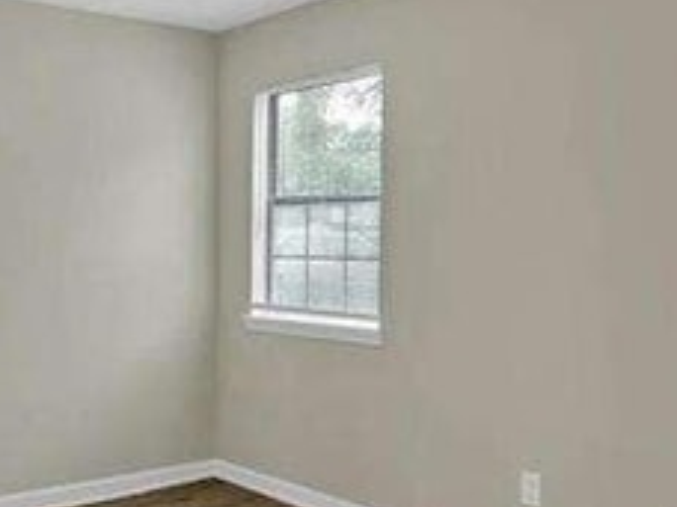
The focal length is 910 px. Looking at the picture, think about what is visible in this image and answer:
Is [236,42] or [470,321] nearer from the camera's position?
[470,321]

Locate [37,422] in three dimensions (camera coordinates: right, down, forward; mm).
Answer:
(-1465, 820, 4243)

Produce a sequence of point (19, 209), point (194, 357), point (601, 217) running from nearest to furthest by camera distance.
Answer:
point (601, 217) → point (19, 209) → point (194, 357)

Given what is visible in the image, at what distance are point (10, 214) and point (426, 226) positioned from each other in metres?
1.91

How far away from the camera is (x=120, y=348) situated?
4.58m

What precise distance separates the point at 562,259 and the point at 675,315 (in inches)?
17.4

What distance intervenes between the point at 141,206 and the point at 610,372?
7.97 feet

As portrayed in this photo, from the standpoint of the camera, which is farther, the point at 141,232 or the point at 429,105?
the point at 141,232

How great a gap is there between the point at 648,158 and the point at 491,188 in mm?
638

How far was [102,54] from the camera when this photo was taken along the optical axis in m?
4.46

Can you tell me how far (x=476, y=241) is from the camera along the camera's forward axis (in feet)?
12.3

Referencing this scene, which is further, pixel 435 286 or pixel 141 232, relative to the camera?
pixel 141 232

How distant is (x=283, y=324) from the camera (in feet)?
15.1

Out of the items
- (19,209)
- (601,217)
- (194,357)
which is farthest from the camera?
(194,357)

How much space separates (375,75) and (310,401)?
1.58 metres

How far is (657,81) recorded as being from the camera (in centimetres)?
321

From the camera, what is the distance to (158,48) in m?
4.71

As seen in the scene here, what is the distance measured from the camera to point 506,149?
3657 millimetres

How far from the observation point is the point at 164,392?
189 inches

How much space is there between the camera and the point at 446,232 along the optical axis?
12.7ft

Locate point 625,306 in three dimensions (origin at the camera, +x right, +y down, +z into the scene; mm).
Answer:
(943, 178, 3321)

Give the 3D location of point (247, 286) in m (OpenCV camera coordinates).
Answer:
(-0.50, 0.17, 4.82)

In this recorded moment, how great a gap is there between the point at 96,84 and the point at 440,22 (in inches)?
67.9
